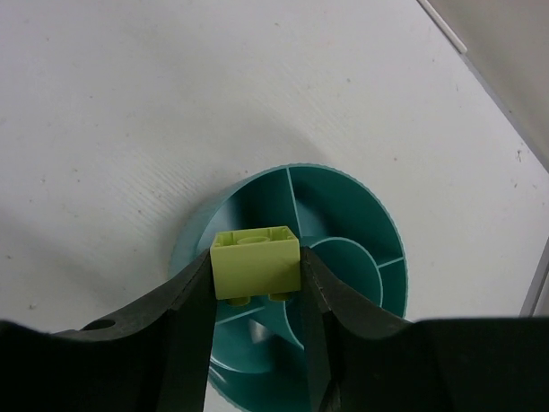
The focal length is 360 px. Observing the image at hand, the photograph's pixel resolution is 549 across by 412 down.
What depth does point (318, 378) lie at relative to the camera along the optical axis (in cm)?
8.7

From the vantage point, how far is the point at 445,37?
1.377ft

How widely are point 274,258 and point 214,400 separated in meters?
0.20

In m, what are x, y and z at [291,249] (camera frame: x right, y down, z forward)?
(0.006, 0.015, 0.127)

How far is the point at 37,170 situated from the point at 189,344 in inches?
8.20

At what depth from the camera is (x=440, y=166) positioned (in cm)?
39.5

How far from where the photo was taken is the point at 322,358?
7.9 centimetres

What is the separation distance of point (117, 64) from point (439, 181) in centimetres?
33.6

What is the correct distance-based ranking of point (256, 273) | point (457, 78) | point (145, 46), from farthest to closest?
point (457, 78), point (145, 46), point (256, 273)

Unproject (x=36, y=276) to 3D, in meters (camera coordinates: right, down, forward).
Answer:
(-0.157, 0.047, 0.229)

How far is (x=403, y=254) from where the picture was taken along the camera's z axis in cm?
23.9

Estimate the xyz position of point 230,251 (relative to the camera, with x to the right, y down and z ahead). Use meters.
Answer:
(-0.016, 0.016, 0.125)

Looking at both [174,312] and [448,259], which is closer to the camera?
[174,312]

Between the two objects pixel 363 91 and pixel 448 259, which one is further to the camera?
pixel 448 259

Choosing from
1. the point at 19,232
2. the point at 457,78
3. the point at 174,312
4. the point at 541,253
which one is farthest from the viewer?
the point at 541,253

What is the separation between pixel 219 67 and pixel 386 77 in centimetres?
18.1

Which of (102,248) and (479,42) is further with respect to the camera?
(479,42)

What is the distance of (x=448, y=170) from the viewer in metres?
0.40

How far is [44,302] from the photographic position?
23.0 cm

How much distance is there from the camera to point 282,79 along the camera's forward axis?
0.32 m

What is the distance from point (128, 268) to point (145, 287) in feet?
0.06

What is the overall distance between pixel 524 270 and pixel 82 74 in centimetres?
52.6

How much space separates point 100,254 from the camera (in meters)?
0.25
